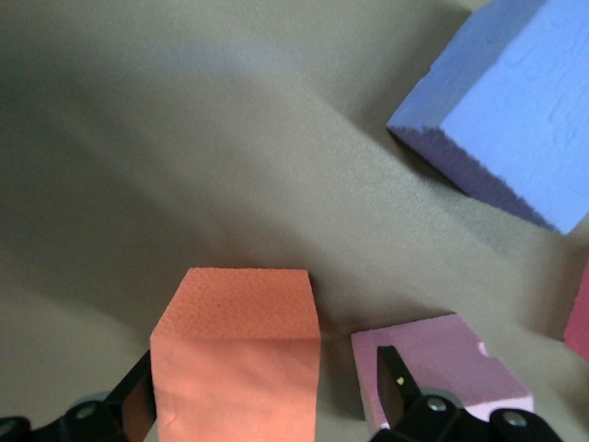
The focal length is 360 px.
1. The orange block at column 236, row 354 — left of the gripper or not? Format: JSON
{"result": true}
